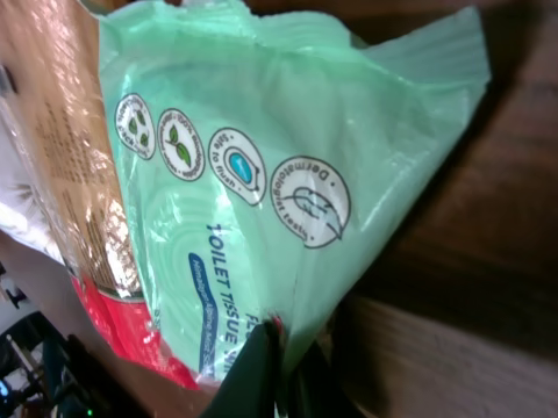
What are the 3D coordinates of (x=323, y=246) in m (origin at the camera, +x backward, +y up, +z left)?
(-0.072, -0.007, -0.009)

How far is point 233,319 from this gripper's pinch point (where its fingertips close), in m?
0.01

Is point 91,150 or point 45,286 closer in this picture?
point 91,150

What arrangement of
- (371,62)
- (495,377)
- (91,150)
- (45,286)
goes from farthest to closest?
(45,286)
(91,150)
(495,377)
(371,62)

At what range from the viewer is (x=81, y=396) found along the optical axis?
42.2cm

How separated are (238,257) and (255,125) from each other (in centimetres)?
3.1

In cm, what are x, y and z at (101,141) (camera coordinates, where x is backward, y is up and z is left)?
(-10.9, 2.0, 5.1)

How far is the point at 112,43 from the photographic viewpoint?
8.3 cm

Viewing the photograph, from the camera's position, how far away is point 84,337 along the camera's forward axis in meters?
0.44

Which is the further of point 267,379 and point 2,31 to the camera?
point 2,31

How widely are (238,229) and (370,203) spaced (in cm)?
3.0

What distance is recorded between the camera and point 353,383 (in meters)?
0.12

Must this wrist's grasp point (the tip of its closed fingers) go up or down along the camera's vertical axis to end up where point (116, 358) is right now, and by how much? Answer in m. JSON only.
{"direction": "down", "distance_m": 0.107}

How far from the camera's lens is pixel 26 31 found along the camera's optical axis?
99 millimetres

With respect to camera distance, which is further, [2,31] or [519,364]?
[2,31]

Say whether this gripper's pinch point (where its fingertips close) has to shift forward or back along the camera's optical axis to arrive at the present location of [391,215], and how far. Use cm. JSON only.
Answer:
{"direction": "back", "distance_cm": 2.8}

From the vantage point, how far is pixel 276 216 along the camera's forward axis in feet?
0.24

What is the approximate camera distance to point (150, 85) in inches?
3.13

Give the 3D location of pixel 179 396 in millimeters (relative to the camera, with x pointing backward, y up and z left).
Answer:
(-264, -132, 70)

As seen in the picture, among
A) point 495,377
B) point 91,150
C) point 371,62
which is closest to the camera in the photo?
point 371,62

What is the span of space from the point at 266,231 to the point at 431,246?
35 mm

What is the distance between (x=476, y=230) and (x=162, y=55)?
0.235 ft

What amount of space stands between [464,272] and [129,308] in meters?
0.12

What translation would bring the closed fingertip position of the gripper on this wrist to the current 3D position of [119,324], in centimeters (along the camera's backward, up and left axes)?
(-5.9, -1.3, 6.6)

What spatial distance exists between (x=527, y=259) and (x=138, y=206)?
0.09m

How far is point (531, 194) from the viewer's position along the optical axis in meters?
0.06

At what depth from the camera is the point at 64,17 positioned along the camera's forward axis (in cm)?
9.3
